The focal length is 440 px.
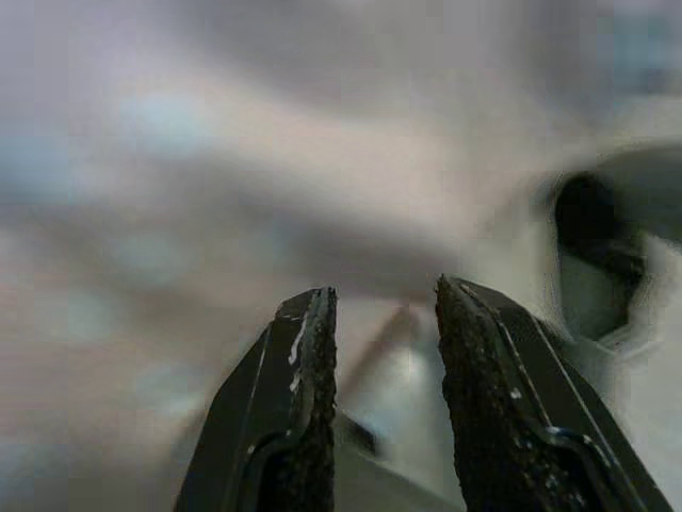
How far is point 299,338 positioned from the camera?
0.246ft

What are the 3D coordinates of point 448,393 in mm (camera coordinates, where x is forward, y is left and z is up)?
(93, -23, -29)

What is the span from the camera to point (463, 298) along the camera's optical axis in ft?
0.284

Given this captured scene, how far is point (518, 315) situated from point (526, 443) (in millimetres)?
22

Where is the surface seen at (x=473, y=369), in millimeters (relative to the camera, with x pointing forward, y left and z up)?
(74, -23, -19)

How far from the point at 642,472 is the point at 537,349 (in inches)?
0.78

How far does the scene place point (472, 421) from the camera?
0.076 meters

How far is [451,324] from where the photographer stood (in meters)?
0.091

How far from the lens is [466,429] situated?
0.260ft

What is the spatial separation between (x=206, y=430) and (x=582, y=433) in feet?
0.172

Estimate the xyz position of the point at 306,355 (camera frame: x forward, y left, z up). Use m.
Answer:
(0.074, 0.006, -0.017)

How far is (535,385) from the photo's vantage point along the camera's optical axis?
64 millimetres

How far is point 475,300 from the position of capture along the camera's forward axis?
8.3 cm

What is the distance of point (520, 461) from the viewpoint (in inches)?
2.42

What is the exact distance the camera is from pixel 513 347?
0.069 meters
